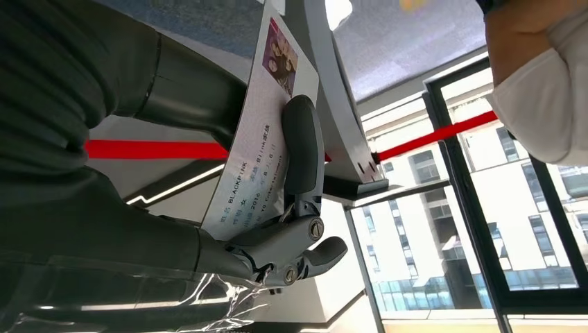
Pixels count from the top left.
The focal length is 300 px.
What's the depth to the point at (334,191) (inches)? about 41.0 in
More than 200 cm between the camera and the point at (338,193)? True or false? false
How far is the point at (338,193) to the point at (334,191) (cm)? about 3.1 cm
